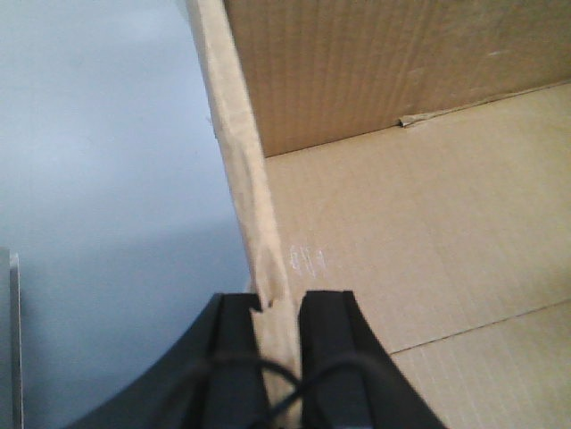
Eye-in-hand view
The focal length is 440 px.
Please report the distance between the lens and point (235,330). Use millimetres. 92 mm
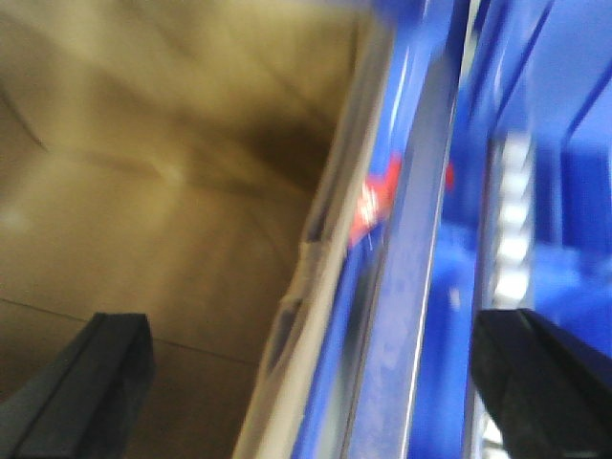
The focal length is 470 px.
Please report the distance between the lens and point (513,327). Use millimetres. 101 mm
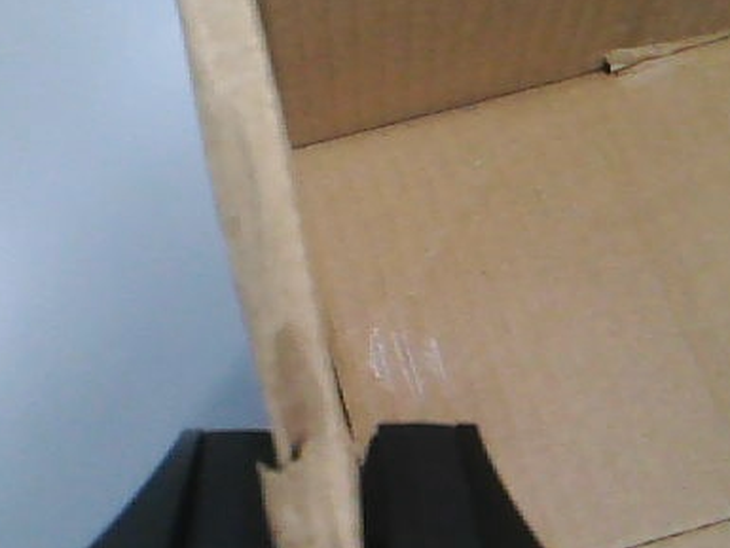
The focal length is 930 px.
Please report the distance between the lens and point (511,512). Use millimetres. 91 mm
